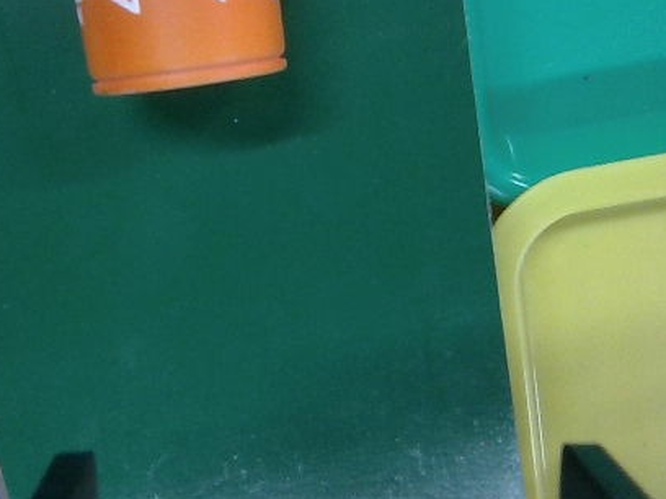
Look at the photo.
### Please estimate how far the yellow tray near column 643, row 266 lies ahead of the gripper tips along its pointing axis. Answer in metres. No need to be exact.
Estimated 0.13 metres.

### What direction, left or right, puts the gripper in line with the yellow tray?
I'm going with right.

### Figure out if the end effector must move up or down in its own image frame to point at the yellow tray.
Move the hand up.

